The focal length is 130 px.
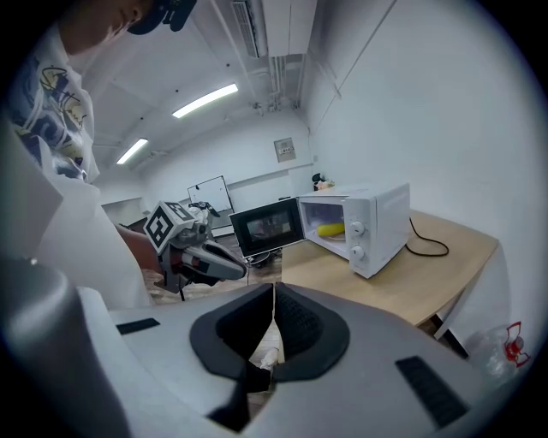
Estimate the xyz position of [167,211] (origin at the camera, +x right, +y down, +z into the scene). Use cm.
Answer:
(-17.0, -1.3, 17.1)

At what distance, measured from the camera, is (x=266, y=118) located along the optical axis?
2653 mm

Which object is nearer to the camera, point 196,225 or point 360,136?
point 196,225

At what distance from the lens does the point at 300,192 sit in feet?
10.129

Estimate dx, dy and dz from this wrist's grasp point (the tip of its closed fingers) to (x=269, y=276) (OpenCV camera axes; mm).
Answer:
(-58, 677, 1473)

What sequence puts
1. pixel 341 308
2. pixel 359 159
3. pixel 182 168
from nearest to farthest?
pixel 341 308 → pixel 359 159 → pixel 182 168

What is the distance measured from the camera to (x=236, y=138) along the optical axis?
109.58 inches

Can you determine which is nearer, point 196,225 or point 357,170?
point 196,225

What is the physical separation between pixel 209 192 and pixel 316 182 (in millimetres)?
2599

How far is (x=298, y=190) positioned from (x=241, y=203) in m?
1.461

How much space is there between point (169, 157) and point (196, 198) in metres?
1.567

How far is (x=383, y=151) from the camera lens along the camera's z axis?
33.63 inches

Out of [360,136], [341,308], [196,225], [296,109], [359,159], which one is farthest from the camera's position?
[296,109]

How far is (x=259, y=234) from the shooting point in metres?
0.664

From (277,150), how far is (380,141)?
2.384 m

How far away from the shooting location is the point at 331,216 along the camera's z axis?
0.739 meters

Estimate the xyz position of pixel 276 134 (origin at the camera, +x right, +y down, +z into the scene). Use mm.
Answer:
(63, -2026, 2751)

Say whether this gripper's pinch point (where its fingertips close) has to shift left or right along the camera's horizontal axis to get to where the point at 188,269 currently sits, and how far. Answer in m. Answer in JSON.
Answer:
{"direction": "left", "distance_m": 0.151}

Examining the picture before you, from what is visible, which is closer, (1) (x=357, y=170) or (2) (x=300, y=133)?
(1) (x=357, y=170)

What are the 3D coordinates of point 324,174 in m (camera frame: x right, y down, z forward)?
(1.050, -0.951, 2.556)

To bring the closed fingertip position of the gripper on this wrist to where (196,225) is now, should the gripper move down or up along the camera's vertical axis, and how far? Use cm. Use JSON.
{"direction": "up", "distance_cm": 4.2}

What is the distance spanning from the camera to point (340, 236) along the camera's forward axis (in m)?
0.542

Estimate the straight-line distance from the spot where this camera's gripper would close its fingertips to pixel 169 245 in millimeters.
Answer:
169

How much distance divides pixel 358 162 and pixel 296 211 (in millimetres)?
1242

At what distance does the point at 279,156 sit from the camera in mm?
2885

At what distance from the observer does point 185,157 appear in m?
2.912

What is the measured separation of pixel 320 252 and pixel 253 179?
2.827m
